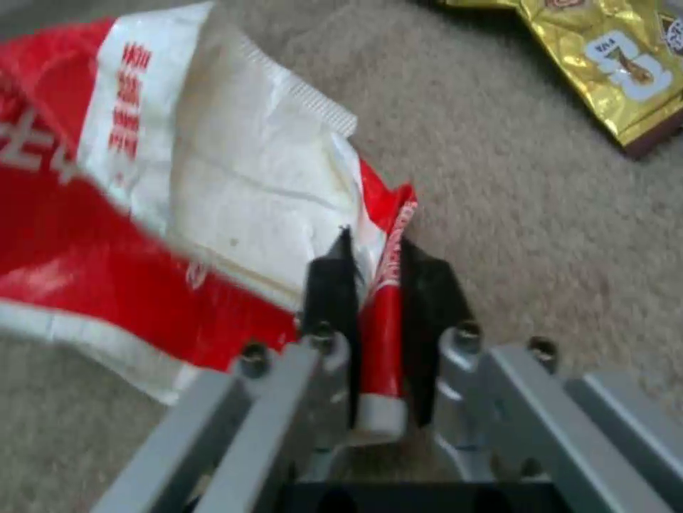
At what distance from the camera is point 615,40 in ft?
0.547

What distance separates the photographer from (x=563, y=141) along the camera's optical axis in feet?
0.541

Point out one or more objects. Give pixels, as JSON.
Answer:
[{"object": "wrapper", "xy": [163, 207]}]

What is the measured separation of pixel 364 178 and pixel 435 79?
3.57 inches

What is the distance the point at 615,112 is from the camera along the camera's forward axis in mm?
156

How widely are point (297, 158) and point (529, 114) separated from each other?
0.121m

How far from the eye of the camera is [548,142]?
0.166 metres

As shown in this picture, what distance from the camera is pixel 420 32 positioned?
0.710 ft

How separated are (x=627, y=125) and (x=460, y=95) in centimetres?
7.5

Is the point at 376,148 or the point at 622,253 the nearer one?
the point at 622,253

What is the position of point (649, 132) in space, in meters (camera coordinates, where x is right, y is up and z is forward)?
(0.135, 0.041, 0.151)

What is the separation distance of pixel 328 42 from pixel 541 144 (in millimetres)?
138

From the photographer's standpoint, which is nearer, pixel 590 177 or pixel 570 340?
pixel 570 340

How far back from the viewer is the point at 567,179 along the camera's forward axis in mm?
156

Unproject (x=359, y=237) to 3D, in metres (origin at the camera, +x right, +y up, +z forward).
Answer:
(0.007, 0.006, 0.128)

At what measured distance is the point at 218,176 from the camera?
0.134 meters

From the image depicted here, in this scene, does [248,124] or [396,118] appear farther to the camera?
[396,118]

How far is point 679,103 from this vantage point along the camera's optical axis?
150 millimetres
